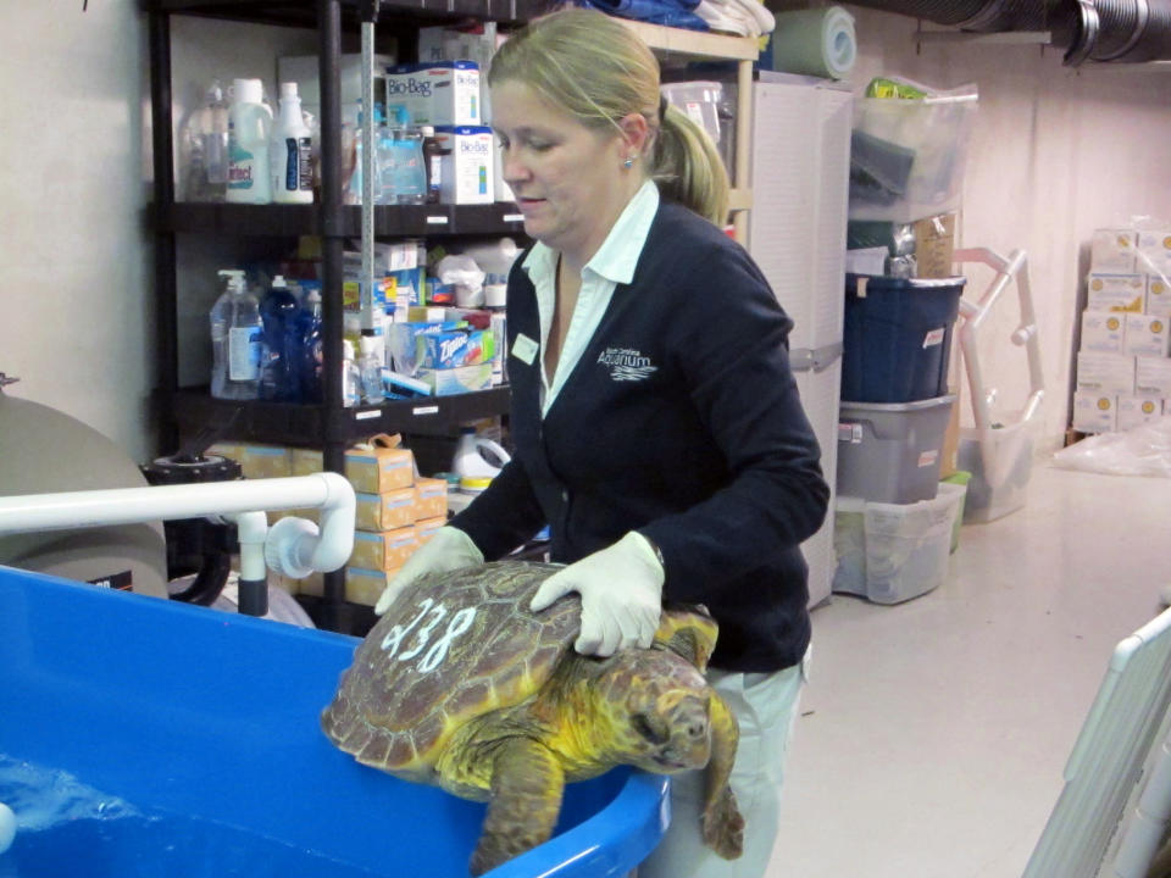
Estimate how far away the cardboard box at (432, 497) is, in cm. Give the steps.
Opposite edges: (432, 478), (432, 519)
True span ≈ 9.0 cm
Span in the image = 519 − 478 = 41 px
Focal length ≈ 1360 px
Depth = focal length × true span ÷ span in the image = 1360 × 9.0 ÷ 41 = 298.5 cm
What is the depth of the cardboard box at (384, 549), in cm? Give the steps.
Opposite edges: (353, 550), (421, 543)
True span ≈ 14.3 cm
Span in the image = √((421 − 353)² + (550 − 543)²) = 68 px
Depth = focal length × true span ÷ span in the image = 1360 × 14.3 ÷ 68 = 286.0 cm
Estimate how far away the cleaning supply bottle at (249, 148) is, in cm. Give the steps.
Opposite edges: (252, 78), (250, 204)
True span ≈ 25.4 cm
Span in the image = √((252 − 250)² + (204 − 78)²) = 126 px
Depth = focal length × true span ÷ span in the image = 1360 × 25.4 ÷ 126 = 274.2 cm
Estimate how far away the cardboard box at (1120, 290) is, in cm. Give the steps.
Opposite edges: (1087, 291), (1146, 293)
True span ≈ 30.6 cm
Span in the image = √((1146 − 1087)² + (293 − 291)²) = 59 px
Depth = focal length × true span ÷ span in the image = 1360 × 30.6 ÷ 59 = 705.4 cm
